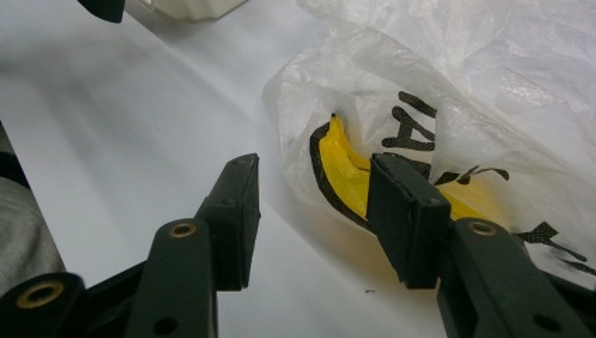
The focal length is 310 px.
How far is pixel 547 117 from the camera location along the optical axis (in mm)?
114

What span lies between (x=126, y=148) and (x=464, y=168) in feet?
0.725

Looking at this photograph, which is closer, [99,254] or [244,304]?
[244,304]

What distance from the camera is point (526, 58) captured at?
0.210 metres

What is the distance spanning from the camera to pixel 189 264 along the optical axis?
61 mm

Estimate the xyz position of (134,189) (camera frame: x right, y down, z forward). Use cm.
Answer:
(-11.1, 1.4, 20.6)

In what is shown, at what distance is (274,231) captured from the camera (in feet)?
0.582

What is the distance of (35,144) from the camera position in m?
0.243

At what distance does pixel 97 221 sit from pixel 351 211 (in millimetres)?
167

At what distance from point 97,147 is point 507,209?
0.264m

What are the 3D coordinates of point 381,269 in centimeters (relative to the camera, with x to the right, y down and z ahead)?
(4.3, 5.2, 15.9)

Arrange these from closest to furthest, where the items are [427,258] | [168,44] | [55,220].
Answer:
[427,258] → [55,220] → [168,44]

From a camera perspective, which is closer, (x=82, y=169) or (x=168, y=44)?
(x=82, y=169)

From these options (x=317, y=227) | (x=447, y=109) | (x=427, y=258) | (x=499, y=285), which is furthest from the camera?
(x=317, y=227)

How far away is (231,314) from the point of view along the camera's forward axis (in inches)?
6.19

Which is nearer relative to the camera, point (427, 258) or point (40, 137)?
point (427, 258)

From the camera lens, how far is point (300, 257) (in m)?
0.168

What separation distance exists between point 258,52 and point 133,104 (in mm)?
112

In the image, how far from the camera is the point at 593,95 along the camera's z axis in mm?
192

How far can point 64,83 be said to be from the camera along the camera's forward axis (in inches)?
10.93

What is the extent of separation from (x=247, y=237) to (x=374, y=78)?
4.40 inches

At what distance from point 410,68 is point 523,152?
2.12 inches

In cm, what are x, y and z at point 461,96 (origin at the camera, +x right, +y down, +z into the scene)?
(6.0, -2.6, 11.1)
